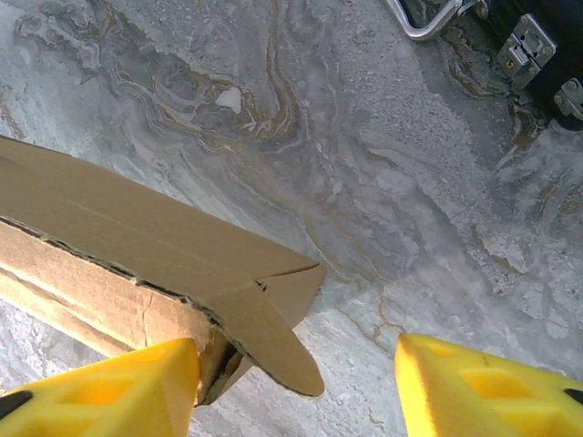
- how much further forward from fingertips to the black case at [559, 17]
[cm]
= 12.4
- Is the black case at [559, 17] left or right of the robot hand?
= right
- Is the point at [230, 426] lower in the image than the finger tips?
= yes
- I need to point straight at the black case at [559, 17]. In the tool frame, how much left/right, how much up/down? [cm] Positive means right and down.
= 12.7, -8.7
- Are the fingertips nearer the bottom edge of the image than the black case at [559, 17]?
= yes
